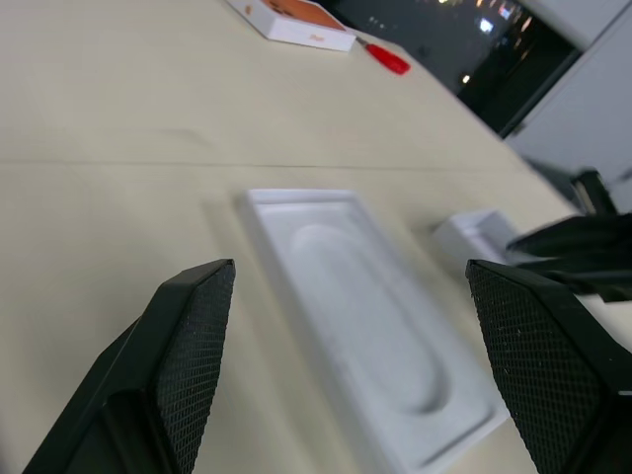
Input: Would you say the surface at (x=351, y=352) lies more than 10 cm from where the camera is? True or false?
Output: True
Input: Depth reading at the surface at (x=220, y=229), in cm? Digits only.
Output: 23.4
Input: Looking at this photo, would you say the surface at (x=551, y=287) is nearer to the camera than the surface at (x=465, y=418)? True or false?
Output: True
